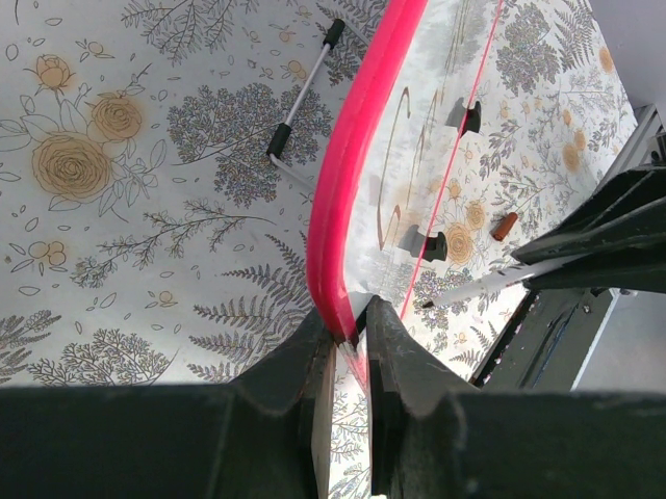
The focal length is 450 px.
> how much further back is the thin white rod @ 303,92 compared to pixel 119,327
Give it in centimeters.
Around 8.4 cm.
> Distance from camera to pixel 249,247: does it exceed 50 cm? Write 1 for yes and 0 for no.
0
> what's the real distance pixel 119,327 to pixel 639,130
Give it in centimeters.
Around 80.3 cm.
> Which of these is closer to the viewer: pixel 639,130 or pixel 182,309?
Pixel 182,309.
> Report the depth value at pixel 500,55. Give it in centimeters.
Around 51.0 cm.
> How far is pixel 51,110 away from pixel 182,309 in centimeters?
Around 13.8 cm.
